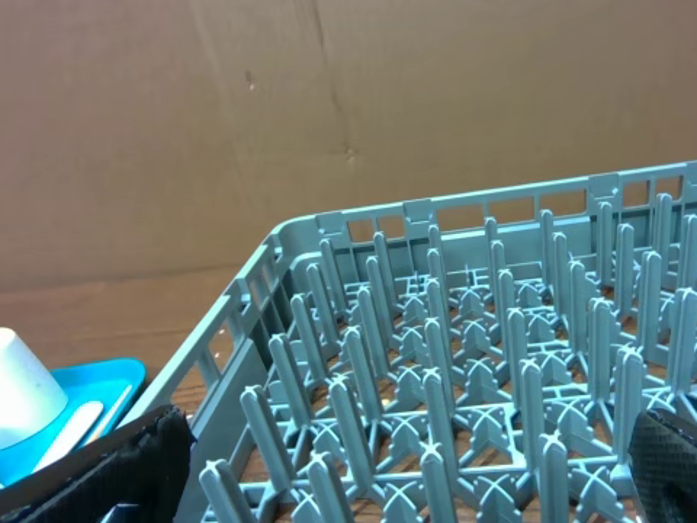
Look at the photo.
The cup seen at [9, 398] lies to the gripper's left.
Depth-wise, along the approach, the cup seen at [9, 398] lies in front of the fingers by 22.7 cm.
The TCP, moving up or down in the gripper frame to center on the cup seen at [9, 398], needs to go 19.2 cm down.
